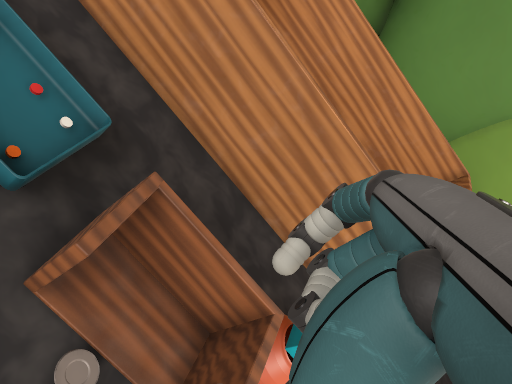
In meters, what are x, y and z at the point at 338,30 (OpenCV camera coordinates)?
(0.197, -0.386, 0.955)

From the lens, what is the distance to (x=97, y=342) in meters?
0.413

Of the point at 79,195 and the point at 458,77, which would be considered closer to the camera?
the point at 79,195

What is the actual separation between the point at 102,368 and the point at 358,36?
2.841ft

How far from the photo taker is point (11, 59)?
1.563 feet

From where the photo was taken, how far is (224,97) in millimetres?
602

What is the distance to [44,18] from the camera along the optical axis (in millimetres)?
543

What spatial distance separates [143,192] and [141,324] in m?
0.165

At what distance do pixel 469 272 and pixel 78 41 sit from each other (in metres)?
0.623

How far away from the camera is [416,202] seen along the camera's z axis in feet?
0.296

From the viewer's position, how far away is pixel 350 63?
3.236 ft

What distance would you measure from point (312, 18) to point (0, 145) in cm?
76.7

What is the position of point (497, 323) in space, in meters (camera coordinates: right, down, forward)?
(0.034, 0.019, 0.057)

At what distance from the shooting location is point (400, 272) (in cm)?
7.6

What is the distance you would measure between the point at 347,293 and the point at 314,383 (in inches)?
0.75

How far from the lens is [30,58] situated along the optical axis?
1.624ft

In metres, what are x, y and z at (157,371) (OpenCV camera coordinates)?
(-0.110, 0.200, 0.446)

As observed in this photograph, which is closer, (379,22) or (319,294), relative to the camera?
(319,294)

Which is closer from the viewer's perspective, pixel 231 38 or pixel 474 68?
pixel 231 38

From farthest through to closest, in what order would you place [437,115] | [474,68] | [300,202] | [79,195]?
[437,115] > [474,68] > [300,202] > [79,195]

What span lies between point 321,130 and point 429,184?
491mm

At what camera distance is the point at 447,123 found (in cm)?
130.0

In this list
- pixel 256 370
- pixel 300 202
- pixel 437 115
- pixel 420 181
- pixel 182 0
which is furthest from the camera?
pixel 437 115
